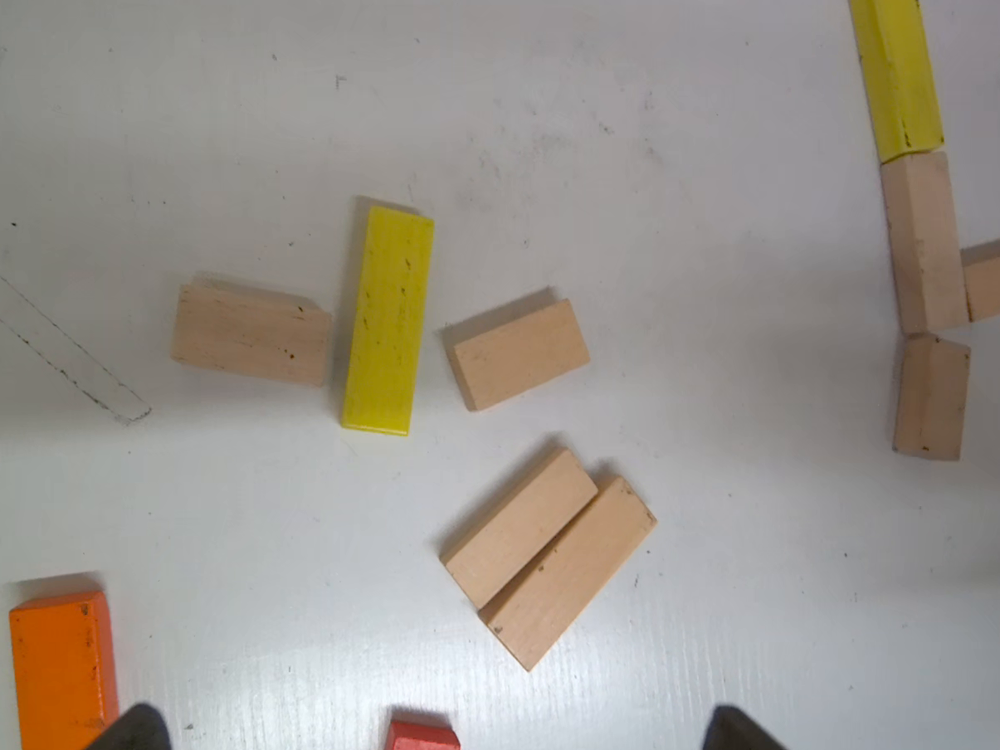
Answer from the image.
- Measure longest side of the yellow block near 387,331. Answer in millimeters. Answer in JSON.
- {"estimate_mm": 87}
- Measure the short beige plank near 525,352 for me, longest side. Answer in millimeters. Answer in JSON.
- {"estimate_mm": 60}
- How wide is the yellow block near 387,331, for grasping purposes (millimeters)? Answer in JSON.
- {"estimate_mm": 27}
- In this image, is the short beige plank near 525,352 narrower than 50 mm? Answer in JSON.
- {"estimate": true}
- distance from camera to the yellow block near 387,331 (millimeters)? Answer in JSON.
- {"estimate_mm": 232}
